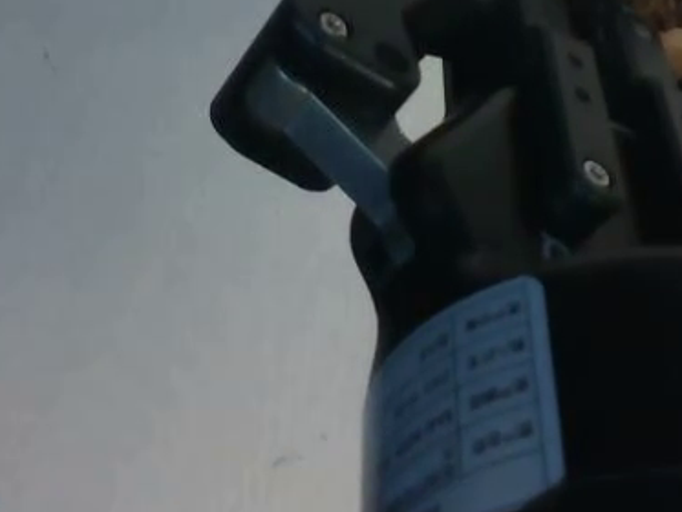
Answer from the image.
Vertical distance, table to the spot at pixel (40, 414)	0.0cm
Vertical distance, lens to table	41.0cm
